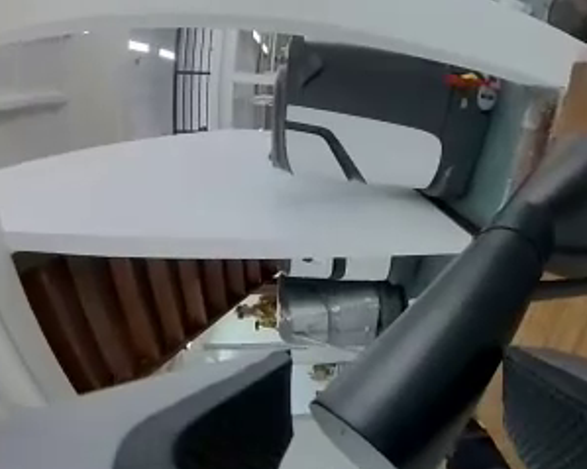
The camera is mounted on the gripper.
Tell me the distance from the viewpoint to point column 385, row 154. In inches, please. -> about 53.2 in
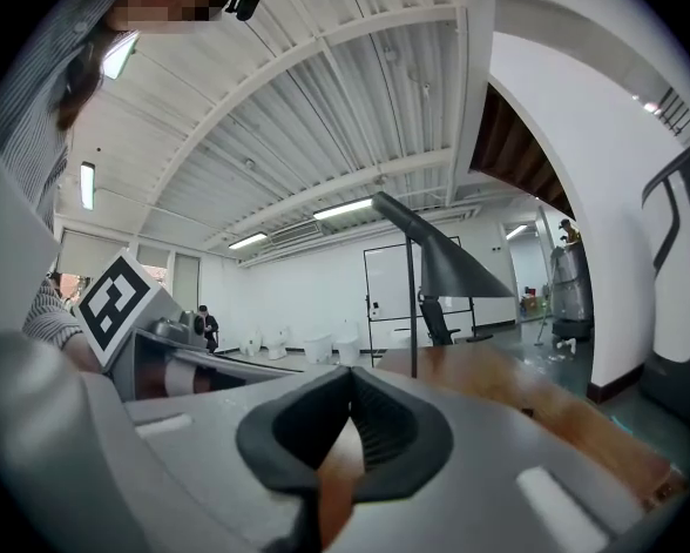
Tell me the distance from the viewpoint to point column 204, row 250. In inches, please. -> about 157.0 in
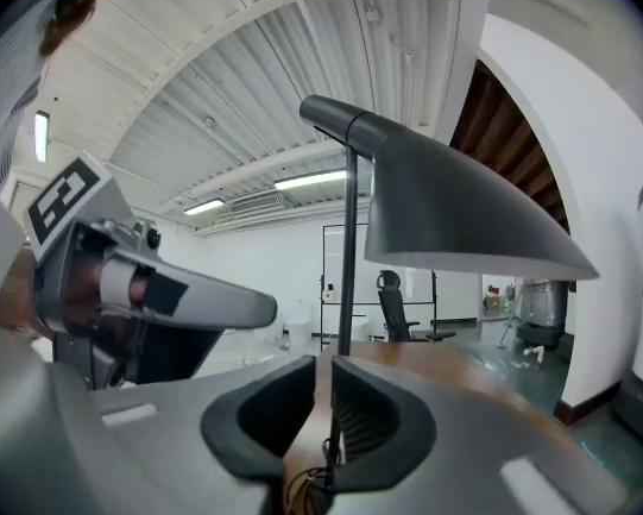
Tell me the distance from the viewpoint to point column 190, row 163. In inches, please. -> about 93.5 in
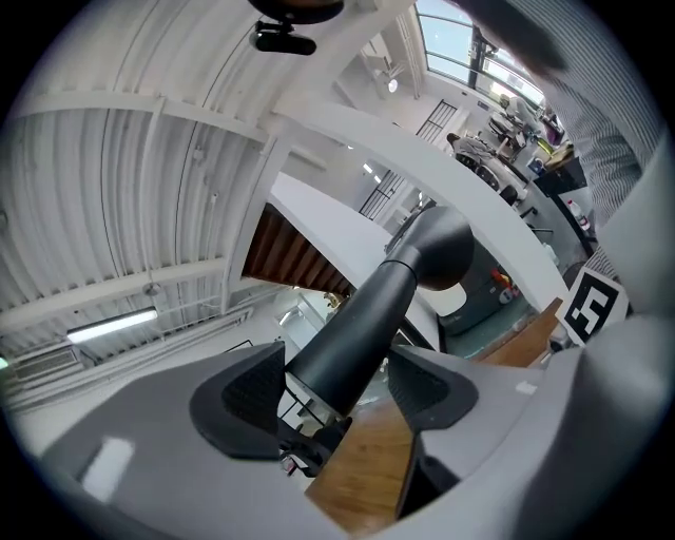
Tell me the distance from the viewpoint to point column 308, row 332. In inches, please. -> about 156.4 in
